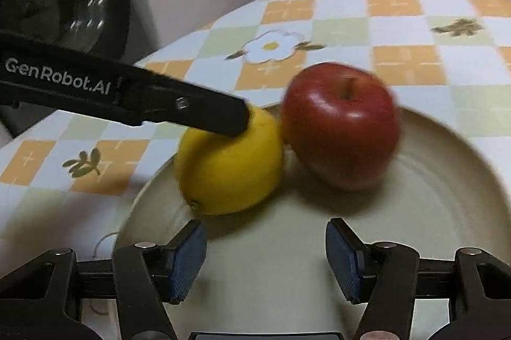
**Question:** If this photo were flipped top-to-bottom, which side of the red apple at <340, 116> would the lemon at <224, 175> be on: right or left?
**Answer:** left

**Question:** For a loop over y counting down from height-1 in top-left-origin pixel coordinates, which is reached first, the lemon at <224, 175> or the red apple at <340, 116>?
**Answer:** the lemon

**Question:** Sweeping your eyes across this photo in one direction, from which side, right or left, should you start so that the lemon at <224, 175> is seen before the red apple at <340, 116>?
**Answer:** left

